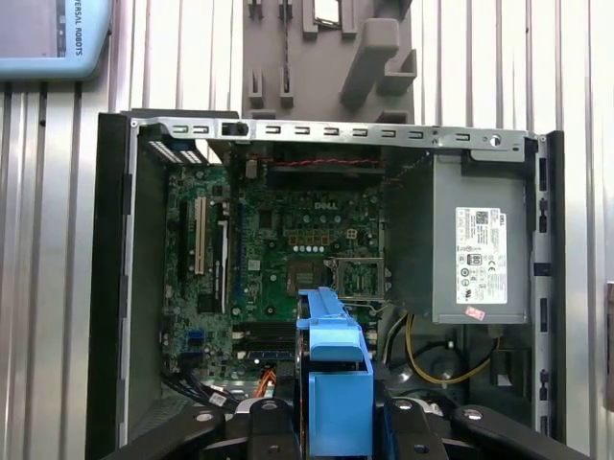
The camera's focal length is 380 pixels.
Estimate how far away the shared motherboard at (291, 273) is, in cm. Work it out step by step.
Real span ≈ 24.3 cm
Edge pixels: (166, 268), (384, 277)
Span in pixels = √((384 - 166)² + (277 - 268)²) = 218 px
Distance = focal length · real span / span in pixels = 380 · 24.3 / 218 = 42.4 cm
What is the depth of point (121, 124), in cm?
27.9
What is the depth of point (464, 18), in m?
0.484
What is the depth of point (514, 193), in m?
0.309
